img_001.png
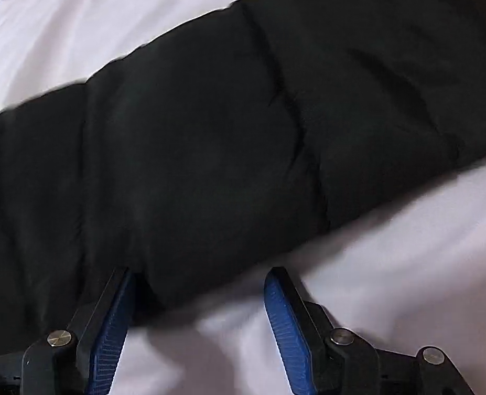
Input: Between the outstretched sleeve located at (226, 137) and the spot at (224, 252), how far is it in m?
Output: 0.041 meters
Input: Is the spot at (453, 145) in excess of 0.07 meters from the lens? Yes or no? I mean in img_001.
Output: yes
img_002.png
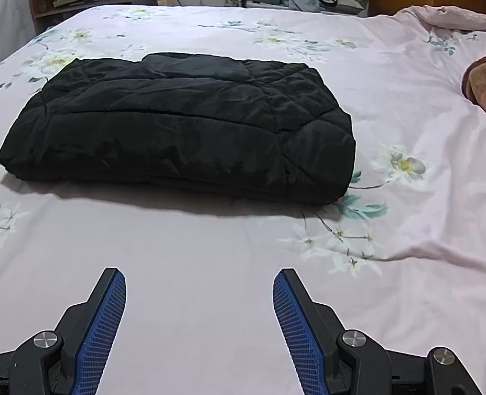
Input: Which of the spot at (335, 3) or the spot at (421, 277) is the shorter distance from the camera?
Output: the spot at (421, 277)
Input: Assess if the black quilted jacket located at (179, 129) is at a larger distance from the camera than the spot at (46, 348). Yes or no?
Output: yes
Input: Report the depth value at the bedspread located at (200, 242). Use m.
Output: 0.361 meters
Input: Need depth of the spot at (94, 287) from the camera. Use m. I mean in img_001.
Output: 0.113 meters
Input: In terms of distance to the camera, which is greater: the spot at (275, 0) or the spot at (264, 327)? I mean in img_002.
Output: the spot at (275, 0)
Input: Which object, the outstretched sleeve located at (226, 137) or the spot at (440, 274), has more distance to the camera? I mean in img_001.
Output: the outstretched sleeve located at (226, 137)
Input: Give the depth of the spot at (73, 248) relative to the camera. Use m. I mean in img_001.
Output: 0.120 meters
